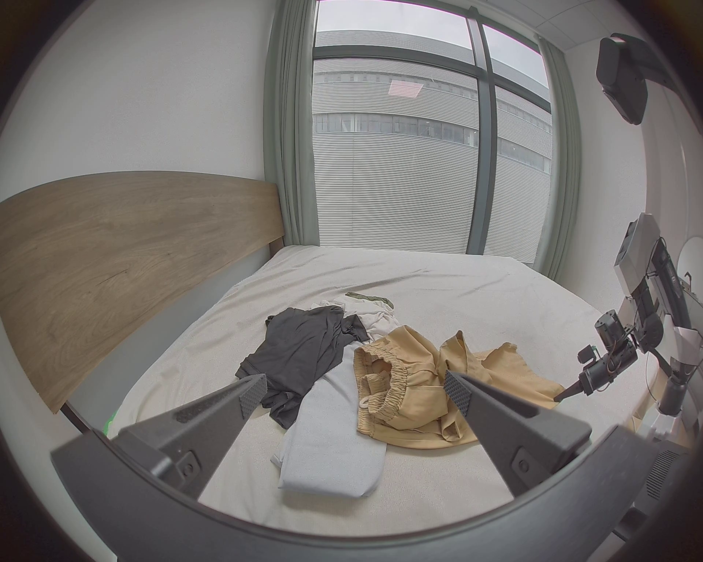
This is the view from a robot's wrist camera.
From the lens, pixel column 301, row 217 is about 131.9 cm away.
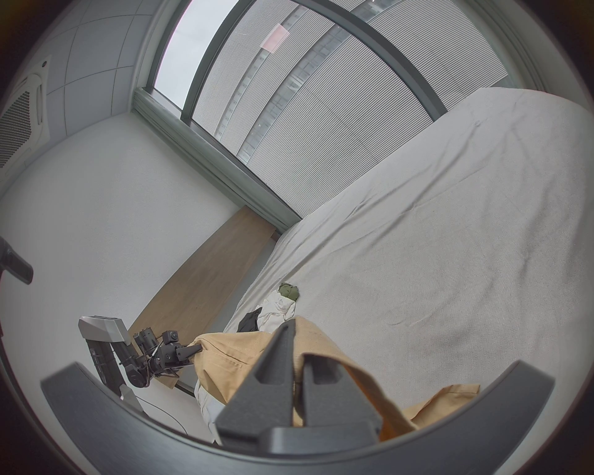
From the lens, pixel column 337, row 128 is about 100.1 cm away.
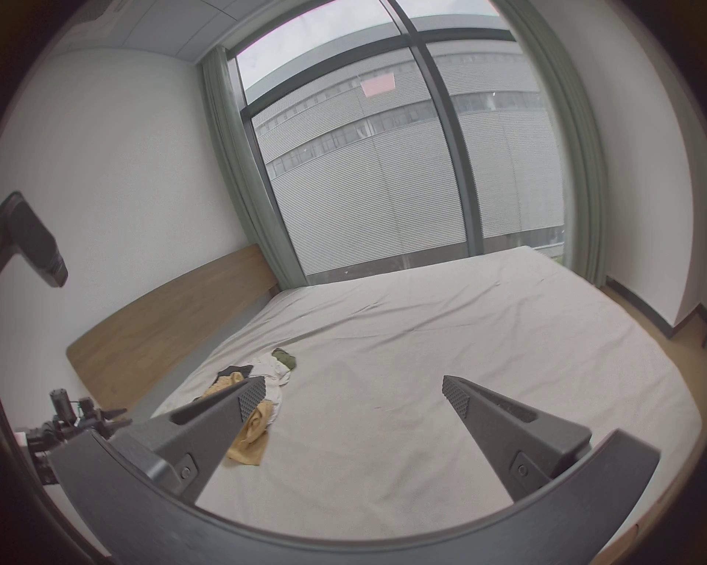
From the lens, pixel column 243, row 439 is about 39.0 cm away.
